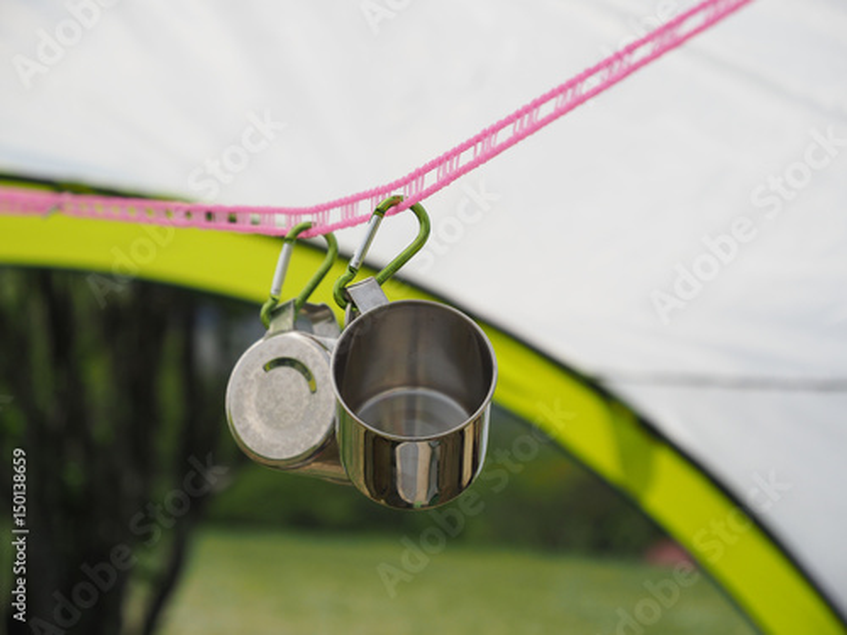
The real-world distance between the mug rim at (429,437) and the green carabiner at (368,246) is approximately 3.8 inches.
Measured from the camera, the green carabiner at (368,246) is 22.4 inches away.
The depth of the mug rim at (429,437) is 21.0 inches.
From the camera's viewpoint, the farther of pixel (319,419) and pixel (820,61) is pixel (820,61).
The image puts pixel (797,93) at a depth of 31.4 inches.
